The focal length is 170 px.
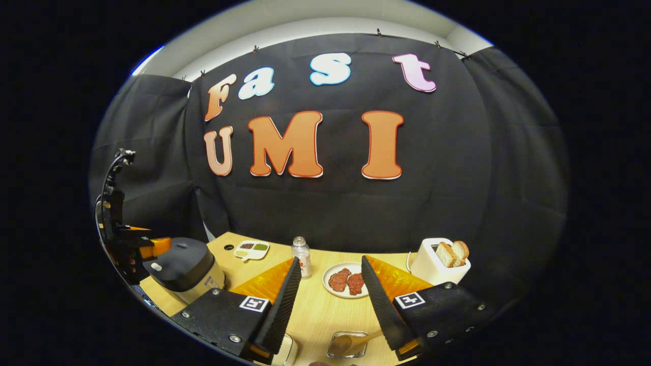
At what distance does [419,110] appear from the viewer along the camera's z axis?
0.555 metres

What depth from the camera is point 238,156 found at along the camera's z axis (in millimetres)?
732

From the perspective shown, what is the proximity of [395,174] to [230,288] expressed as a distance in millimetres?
825

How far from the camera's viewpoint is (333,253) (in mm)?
685

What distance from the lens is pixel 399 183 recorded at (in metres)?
0.634

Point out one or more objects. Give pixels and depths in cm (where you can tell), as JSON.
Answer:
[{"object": "white container", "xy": [285, 351]}, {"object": "wooden table", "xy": [315, 310], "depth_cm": 35.1}, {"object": "cooker", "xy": [185, 267]}, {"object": "white toaster", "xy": [440, 259], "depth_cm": 35.8}, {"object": "wire chopstick holder", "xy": [336, 353]}, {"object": "clear bottle", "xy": [301, 256]}]

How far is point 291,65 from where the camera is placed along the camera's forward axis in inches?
22.84

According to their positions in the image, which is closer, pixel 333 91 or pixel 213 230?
pixel 333 91

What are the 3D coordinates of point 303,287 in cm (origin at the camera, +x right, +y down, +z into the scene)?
(-8.1, 39.7, 46.2)

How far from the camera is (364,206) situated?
0.680m

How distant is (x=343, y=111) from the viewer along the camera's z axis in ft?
2.021

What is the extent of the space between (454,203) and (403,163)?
0.344 metres

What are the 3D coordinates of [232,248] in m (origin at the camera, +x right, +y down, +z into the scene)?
(-0.485, 0.366, 0.687)

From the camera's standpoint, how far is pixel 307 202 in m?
0.728

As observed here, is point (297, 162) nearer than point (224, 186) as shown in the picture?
Yes

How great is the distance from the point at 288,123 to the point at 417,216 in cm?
74.1

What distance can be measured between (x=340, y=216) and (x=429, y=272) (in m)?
0.459

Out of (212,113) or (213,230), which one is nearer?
(212,113)
